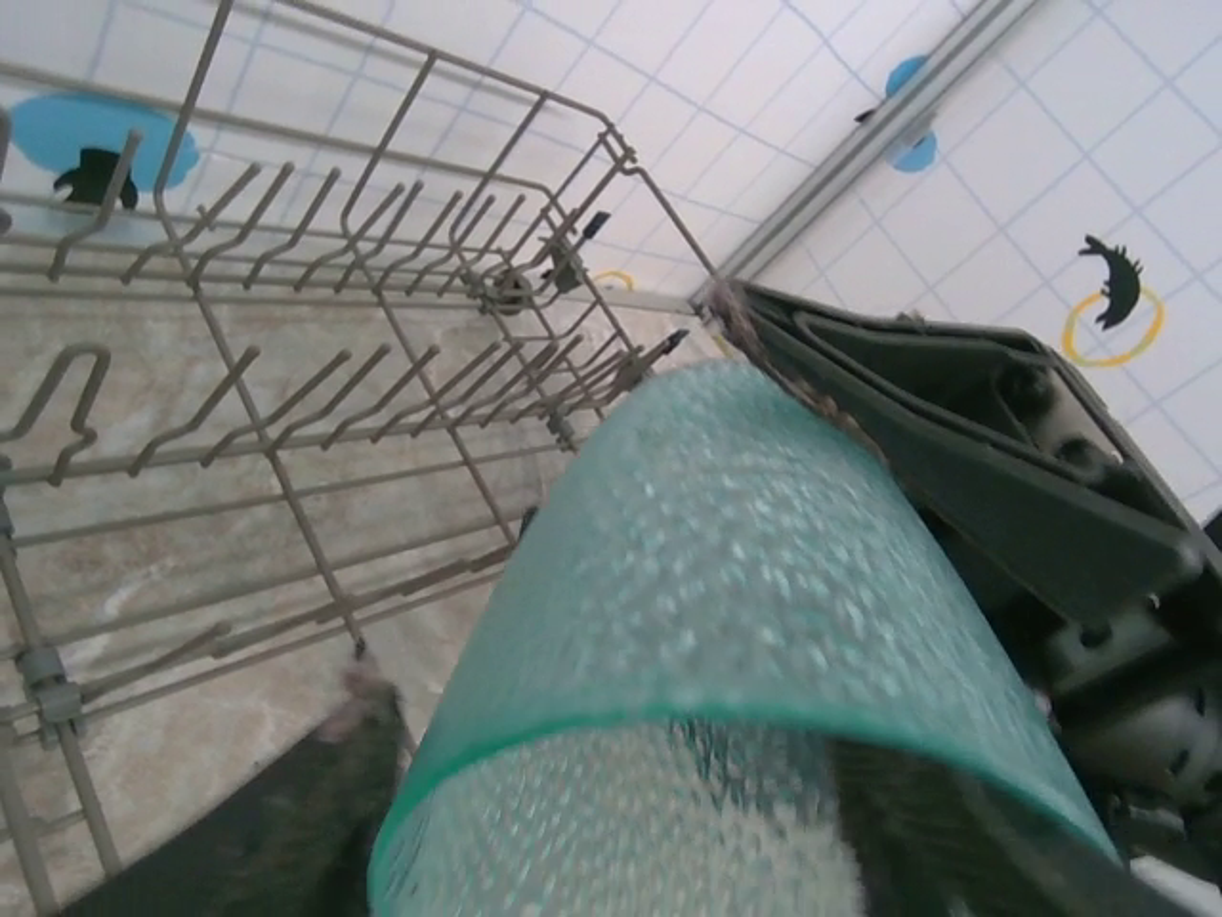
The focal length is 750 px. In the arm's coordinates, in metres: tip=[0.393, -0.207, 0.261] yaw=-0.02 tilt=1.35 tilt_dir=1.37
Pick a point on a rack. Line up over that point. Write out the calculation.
Rack: pixel (260, 362)
Going straight down, the gripper lands: below the image
Offset right in the image ≈ -0.059 m
Offset up in the image ≈ 0.296 m
Image right, in the arm's axes = (cos(yaw), sin(yaw)) = (cos(-0.02), sin(-0.02)) = (1.000, -0.020)
Image up, in the arm's axes = (-sin(yaw), cos(yaw)) = (0.020, 1.000)
Move = offset right · image right + offset up · image up = -0.059 · (1.000, -0.020) + 0.296 · (0.020, 1.000) = (-0.053, 0.297) m
Goal = tip + move = (0.393, -0.207) + (-0.053, 0.297) = (0.340, 0.090) m
Length of the move = √((-0.053)² + 0.297²) = 0.302 m
Lined up before moving (within 0.02 m)? 0.302 ≥ 0.02, so no
